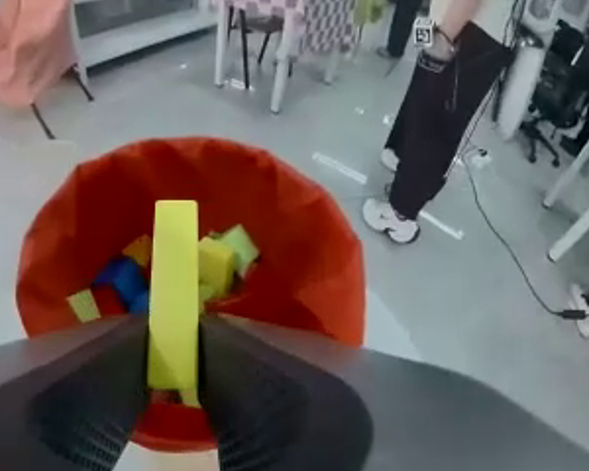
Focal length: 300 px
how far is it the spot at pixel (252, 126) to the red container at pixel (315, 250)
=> Estimated: 1579 mm.
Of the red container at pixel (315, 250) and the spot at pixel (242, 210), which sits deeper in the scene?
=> That's the spot at pixel (242, 210).
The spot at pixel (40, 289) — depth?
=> Somewhere near 118 mm.
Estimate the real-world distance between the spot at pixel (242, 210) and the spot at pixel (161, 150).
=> They're about 77 mm apart.
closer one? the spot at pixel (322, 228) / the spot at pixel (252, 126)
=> The closer one is the spot at pixel (322, 228).
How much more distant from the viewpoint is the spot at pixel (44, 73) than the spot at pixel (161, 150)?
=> The spot at pixel (44, 73) sits 787 mm further back.
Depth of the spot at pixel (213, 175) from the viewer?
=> Around 208 mm.
